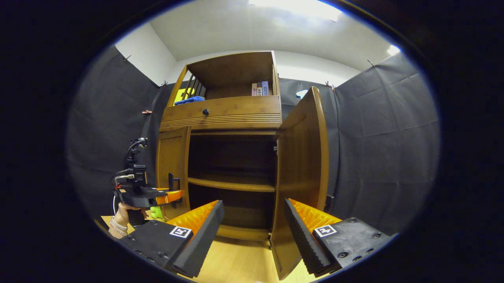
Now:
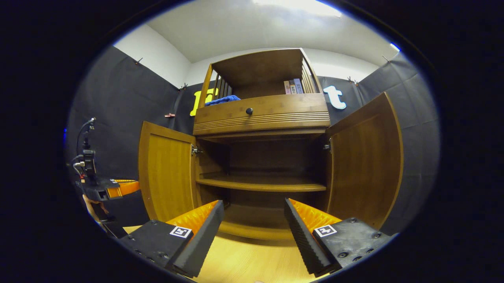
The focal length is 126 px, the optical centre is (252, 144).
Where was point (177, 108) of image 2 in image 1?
[155, 105]
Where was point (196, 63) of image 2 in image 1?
[181, 61]
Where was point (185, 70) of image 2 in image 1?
[169, 68]
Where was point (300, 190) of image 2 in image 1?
[248, 188]
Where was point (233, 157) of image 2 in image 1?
[198, 155]
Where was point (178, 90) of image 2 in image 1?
[157, 88]
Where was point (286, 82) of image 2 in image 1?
[254, 85]
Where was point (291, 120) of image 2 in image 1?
[242, 121]
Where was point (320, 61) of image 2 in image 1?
[301, 65]
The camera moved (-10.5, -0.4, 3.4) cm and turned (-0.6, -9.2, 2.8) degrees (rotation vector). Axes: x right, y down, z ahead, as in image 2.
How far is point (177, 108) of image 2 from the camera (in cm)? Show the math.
Match in image 1: (155, 105)
Lens distortion: too large to triangulate
Depth by eye ~ 107.4 cm
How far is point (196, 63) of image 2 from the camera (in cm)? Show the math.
Match in image 1: (181, 61)
Lens distortion: too large to triangulate
Depth by eye ~ 167.8 cm
